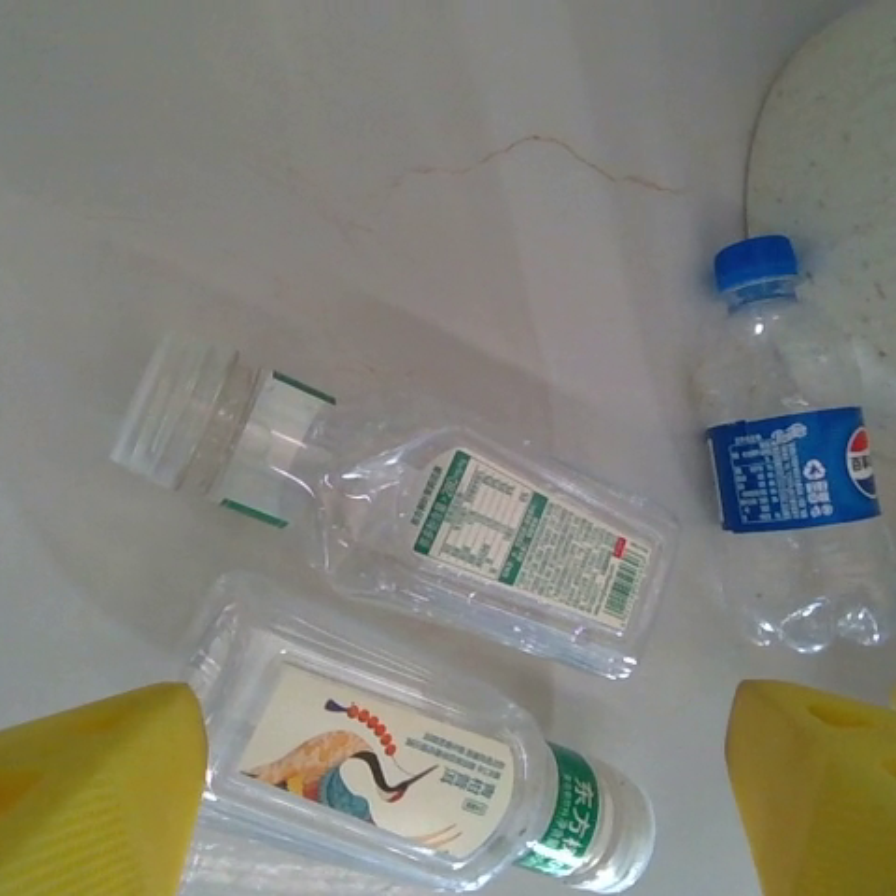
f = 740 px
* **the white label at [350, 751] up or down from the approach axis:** down
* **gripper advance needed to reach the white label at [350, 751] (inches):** 2.3
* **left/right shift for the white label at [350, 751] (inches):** left 1.1
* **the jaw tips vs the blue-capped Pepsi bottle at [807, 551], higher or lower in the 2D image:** lower
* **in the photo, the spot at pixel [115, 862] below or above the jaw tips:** below
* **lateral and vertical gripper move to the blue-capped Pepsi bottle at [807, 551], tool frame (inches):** right 5.1 / down 3.2
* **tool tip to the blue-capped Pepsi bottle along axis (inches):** 6.3
